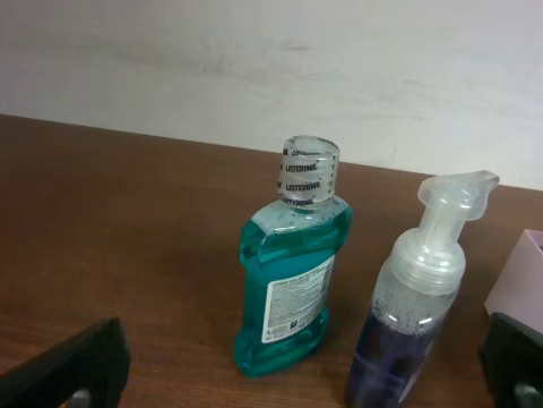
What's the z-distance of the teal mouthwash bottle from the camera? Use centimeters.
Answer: About 20.5 centimeters.
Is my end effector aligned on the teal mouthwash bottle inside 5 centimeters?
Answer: Yes.
